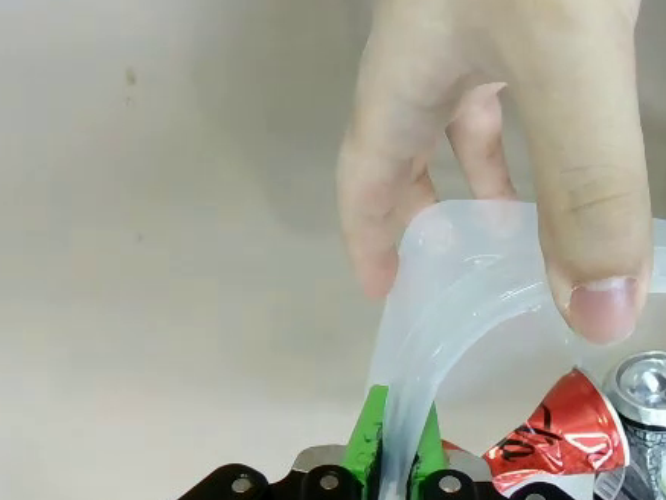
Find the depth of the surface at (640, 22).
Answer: about 30.7 cm
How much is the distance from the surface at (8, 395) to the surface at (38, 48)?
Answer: about 23.7 cm
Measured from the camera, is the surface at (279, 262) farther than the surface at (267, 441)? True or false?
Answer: false
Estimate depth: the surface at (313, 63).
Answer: about 29.2 cm
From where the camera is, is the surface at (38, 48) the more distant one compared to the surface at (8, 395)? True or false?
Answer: false
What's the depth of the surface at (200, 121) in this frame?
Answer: about 29.5 cm
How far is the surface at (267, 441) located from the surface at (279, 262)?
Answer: about 14.4 cm
